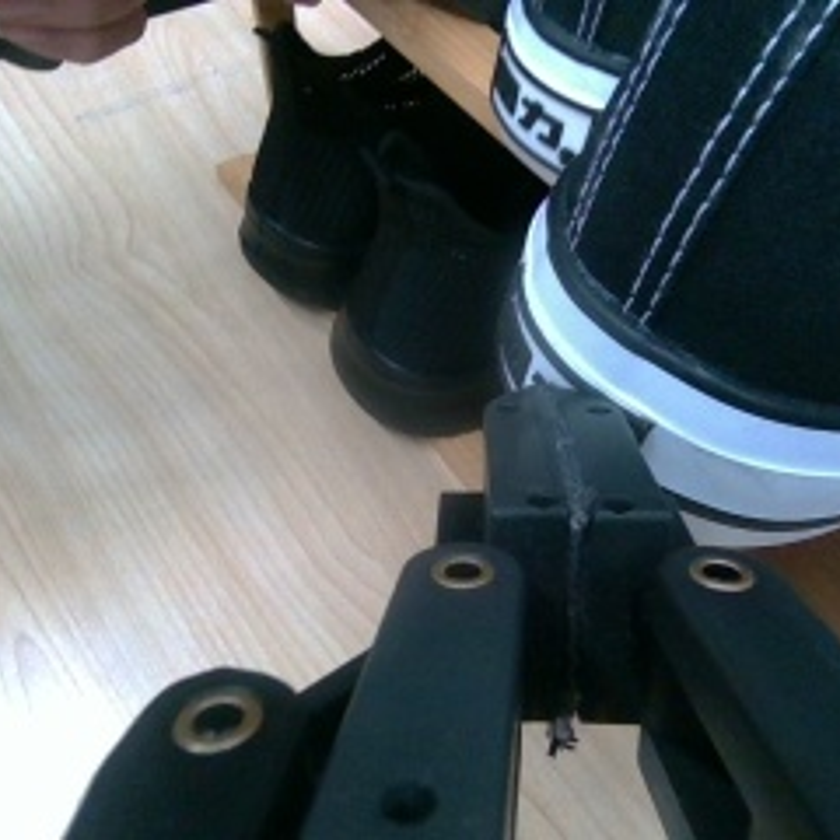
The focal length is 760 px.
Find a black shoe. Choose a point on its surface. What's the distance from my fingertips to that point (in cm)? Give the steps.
Where the fingertips would meet: pixel (531, 463), depth ≈ 11.2 cm
Black shoe: pixel (341, 96), depth ≈ 30.6 cm
Forward = object depth - fingertip depth = 30.6 - 11.2 = 19.4 cm
Right of the fingertips ≈ -6.1 cm
Down from the fingertips ≈ -13.6 cm
Total distance = √(forward² + right² + down²) = √(19.4² + (-6.1)² + (-13.6)²) = 24.5 cm
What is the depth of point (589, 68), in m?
0.146
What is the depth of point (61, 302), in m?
0.381
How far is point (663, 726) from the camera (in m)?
0.077
